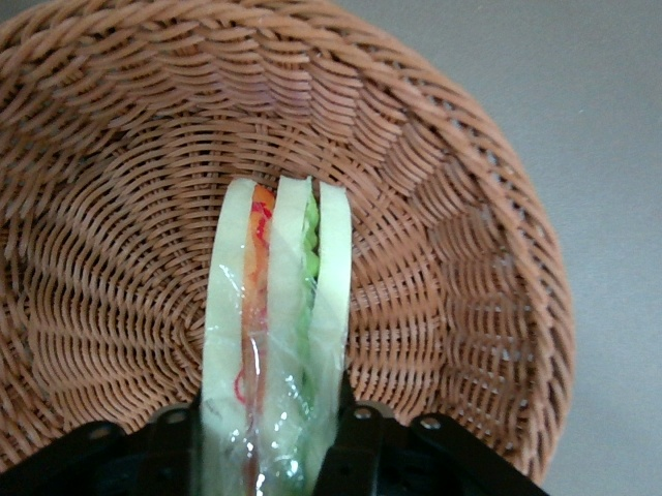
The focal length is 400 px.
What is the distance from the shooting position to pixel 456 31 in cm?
19.0

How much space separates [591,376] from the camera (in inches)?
8.53

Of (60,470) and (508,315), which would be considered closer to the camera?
(60,470)

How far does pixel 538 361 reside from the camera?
0.523 feet

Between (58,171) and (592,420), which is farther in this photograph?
(592,420)

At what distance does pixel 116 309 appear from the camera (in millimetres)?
204

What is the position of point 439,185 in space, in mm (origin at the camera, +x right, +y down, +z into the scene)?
(44, -28, 168)

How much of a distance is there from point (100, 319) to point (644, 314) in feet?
0.93

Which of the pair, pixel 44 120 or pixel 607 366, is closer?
pixel 44 120

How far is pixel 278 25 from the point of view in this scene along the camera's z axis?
0.456 feet

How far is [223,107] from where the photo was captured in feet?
0.59

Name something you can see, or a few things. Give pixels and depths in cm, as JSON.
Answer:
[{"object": "sandwich", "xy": [278, 288], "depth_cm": 14.6}]

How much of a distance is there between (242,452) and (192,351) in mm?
89

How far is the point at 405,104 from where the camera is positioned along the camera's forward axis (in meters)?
0.15

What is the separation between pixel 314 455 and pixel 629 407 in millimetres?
191

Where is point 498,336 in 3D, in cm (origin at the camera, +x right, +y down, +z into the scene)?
(7.3, 3.7, 17.7)

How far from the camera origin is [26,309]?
199 millimetres

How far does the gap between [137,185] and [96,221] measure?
0.091 ft
